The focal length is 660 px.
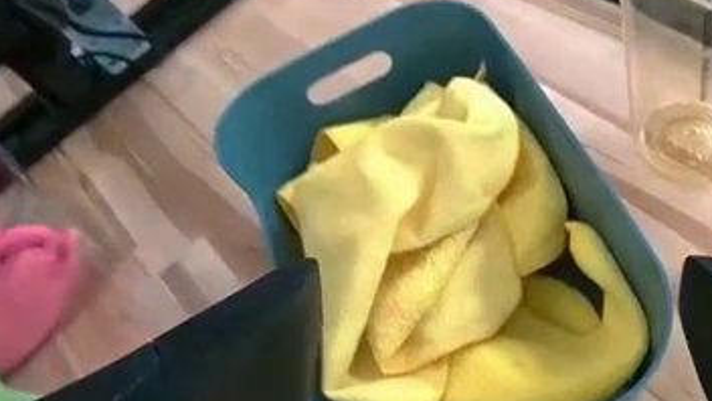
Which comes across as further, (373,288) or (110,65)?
(110,65)

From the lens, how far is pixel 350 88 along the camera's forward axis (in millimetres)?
463

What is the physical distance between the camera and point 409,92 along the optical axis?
460 millimetres

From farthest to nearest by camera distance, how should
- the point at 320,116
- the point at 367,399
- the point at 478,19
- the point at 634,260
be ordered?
the point at 320,116 → the point at 478,19 → the point at 367,399 → the point at 634,260

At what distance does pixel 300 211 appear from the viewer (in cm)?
38.7

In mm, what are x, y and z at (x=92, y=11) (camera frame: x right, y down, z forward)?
(-274, -200, 728)

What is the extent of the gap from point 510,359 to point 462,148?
10.9 cm

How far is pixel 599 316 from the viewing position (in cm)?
36.7

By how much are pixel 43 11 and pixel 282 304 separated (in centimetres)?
62.8

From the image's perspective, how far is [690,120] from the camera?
36.1 cm

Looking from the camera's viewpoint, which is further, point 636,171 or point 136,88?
point 136,88

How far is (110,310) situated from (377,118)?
0.852 feet

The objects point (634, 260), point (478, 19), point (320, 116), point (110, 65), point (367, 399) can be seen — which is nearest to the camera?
point (634, 260)

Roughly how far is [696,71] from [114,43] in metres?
0.56

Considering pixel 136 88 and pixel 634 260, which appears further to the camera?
pixel 136 88

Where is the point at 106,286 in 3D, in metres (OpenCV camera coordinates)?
(-0.196, 0.068, 0.559)

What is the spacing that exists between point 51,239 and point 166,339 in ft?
1.69

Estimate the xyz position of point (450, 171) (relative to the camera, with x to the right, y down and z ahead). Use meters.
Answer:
(0.049, -0.015, 0.336)

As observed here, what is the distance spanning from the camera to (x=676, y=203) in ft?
1.34

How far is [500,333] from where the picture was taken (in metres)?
0.35

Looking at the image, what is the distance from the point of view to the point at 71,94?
26.38 inches

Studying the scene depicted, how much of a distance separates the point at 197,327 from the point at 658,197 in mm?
398

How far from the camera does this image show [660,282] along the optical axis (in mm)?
271
